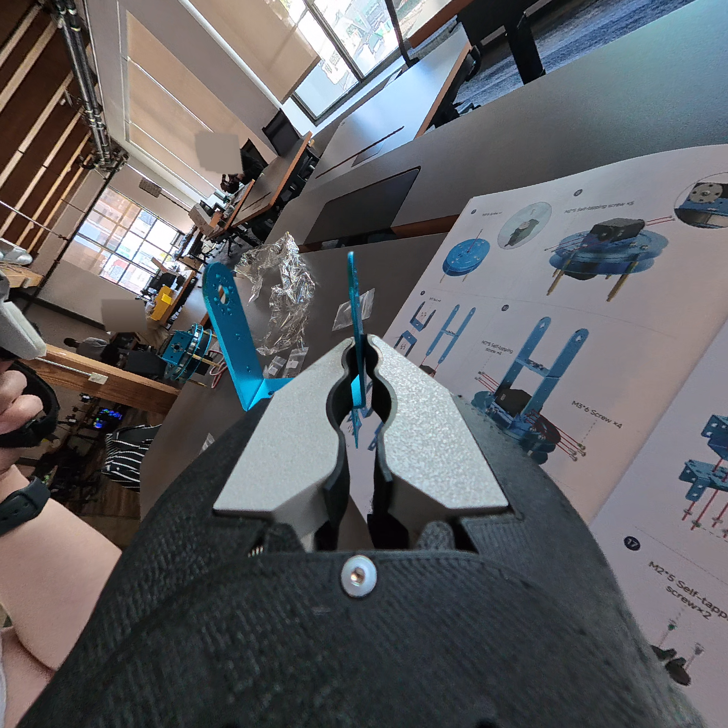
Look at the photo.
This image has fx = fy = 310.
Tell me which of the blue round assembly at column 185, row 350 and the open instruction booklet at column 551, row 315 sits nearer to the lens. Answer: The open instruction booklet.
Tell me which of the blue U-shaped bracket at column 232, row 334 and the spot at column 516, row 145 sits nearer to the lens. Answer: The blue U-shaped bracket at column 232, row 334.
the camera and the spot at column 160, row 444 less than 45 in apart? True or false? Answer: True.
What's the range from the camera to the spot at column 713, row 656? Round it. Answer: About 10 cm.
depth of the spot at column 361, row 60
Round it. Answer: About 346 cm.
